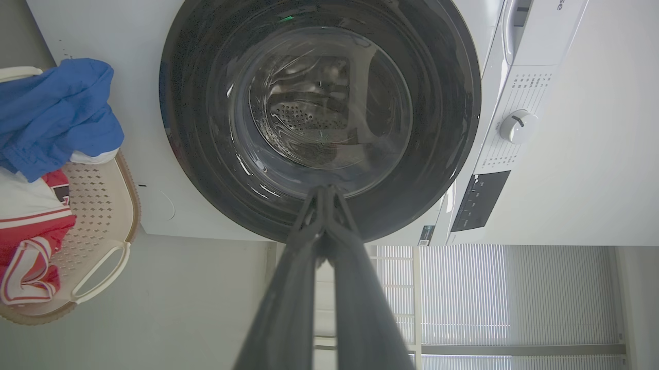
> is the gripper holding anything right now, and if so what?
no, it doesn't look like the gripper is holding anything.
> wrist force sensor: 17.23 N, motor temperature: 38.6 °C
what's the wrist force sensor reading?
the wrist force sensor reads 17.23 N.
> Compare the depth of the surface at 476,67 and the washing machine door at 215,169. Which is farther? Answer in JSON.
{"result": "washing machine door at 215,169"}
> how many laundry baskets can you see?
there's one laundry basket.
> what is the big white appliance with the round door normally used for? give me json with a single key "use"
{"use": "washing clothes"}
> please estimate depth for the surface at 441,176
(in mm) Answer in JSON.
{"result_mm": 428}
